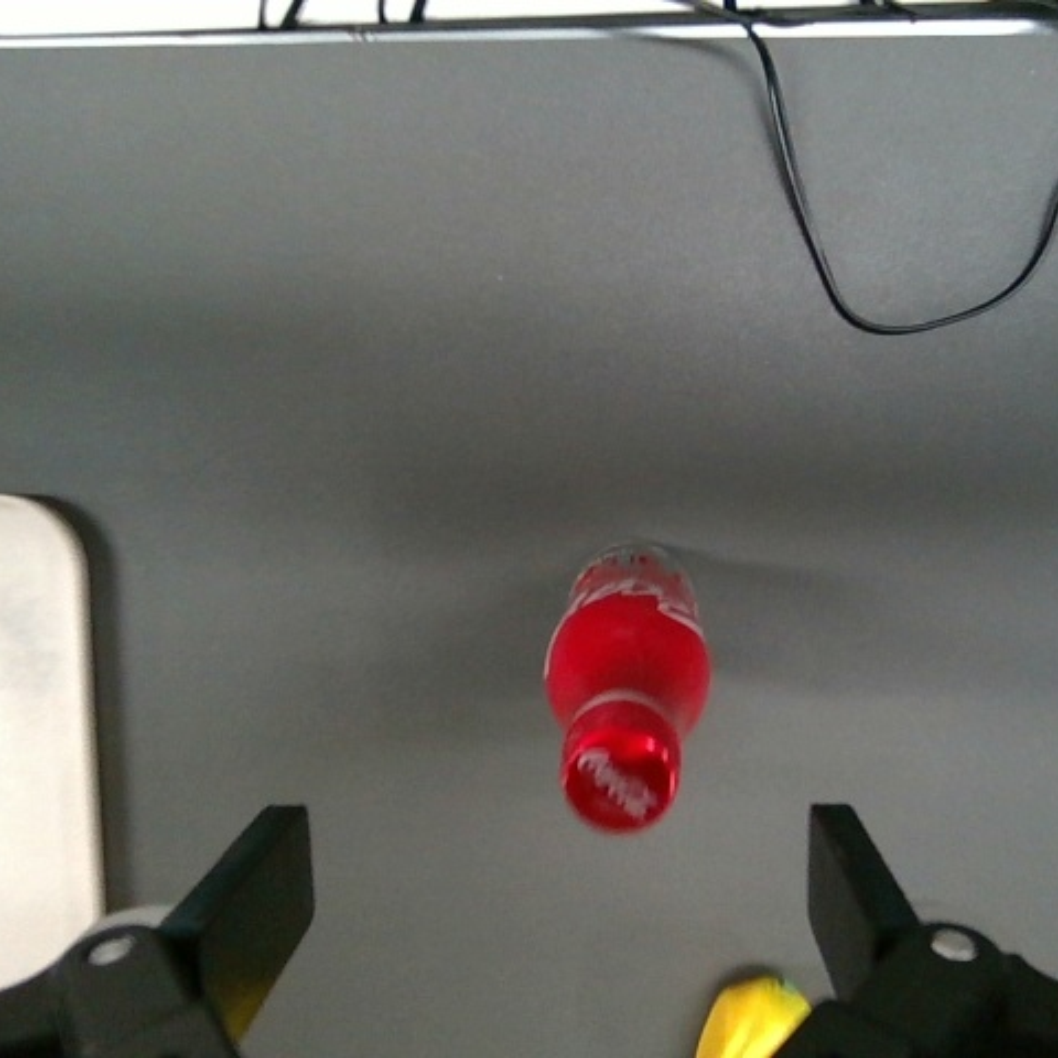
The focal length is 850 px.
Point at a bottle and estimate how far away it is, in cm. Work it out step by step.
Pixel: (624, 662)
Edge pixels: (545, 687), (708, 687)
Size in the image = 708 - 545 = 163 px
True size ≈ 5.2 cm
Depth = focal length · true size / size in the image = 850 · 5.2 / 163 = 27.1 cm
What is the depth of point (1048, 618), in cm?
36.8
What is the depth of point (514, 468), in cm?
36.7
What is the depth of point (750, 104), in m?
0.34
